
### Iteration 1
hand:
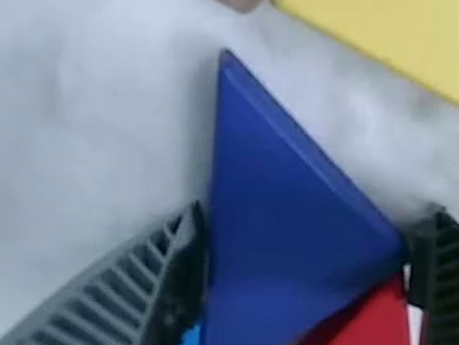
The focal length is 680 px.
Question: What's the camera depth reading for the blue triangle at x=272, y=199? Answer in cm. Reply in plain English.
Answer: 11.2cm from the camera.

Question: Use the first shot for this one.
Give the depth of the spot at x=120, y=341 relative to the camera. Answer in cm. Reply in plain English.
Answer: About 9.8cm.

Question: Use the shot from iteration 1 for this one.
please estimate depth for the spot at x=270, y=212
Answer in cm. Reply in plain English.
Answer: Approximately 11.4cm.


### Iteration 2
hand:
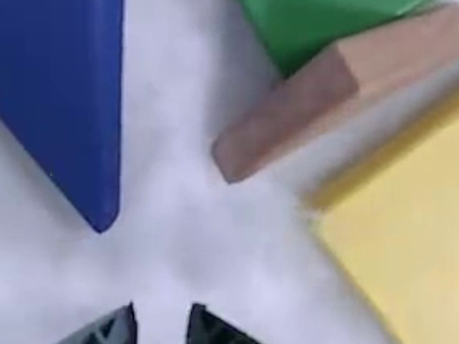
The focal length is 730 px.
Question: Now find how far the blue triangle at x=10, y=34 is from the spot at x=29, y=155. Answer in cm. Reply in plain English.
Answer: roughly 2.0cm

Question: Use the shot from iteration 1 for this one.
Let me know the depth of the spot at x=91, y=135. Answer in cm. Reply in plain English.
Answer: About 11.1cm.


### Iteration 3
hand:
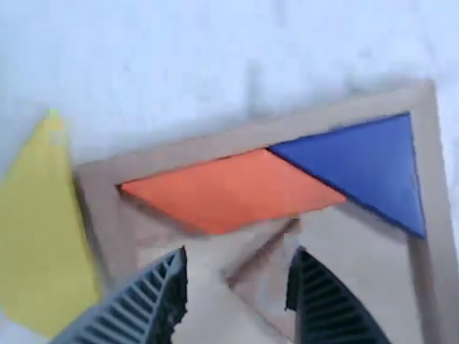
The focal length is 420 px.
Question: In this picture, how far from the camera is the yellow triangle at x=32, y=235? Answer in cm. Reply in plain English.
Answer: It's 13.0cm away.

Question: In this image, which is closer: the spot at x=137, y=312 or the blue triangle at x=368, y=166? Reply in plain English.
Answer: The spot at x=137, y=312, by the look of it.

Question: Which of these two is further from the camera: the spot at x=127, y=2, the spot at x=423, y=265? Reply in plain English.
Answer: My answer is the spot at x=423, y=265.


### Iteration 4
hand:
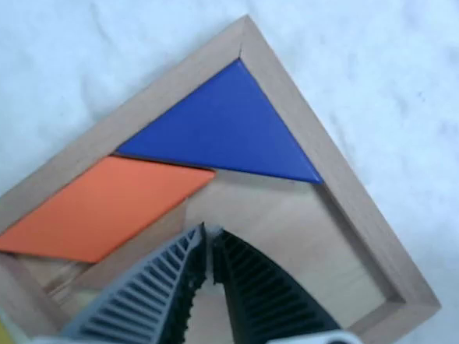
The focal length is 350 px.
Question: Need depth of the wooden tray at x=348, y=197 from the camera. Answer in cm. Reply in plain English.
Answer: The camera is 11.5cm from the wooden tray at x=348, y=197.

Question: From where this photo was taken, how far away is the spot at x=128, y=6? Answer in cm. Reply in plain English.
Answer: It's about 10.1cm away.

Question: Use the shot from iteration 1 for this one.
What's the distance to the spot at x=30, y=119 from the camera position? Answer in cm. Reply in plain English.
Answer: About 10.9cm from the camera.

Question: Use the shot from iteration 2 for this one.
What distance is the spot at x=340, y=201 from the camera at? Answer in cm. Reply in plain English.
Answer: About 12.2cm from the camera.


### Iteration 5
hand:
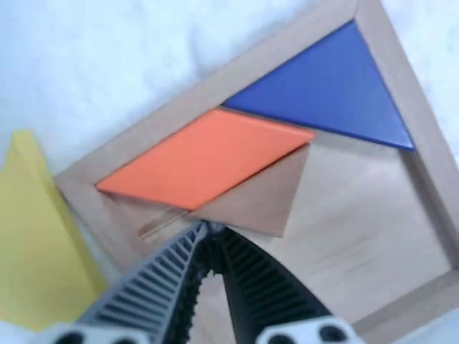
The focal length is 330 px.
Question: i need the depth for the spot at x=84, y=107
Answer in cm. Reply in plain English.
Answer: Looks like 10.6cm.

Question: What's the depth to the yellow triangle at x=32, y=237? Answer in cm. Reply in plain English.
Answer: About 11.4cm from the camera.

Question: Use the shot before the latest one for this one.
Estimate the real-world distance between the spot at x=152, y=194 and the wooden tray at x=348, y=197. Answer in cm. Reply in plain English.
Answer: Looks like 6.2cm.

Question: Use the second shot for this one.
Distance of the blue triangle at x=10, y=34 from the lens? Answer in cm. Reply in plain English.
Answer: Maybe 10.7cm.

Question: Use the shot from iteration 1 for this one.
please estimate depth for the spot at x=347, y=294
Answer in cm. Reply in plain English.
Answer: About 12.3cm.

